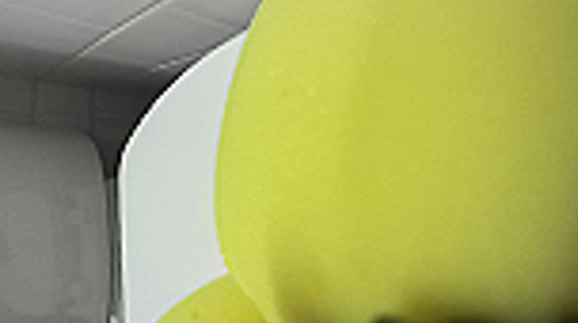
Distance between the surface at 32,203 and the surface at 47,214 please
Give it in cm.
2.0 cm
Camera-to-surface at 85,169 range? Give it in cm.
42.5 cm
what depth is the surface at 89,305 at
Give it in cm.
39.2 cm
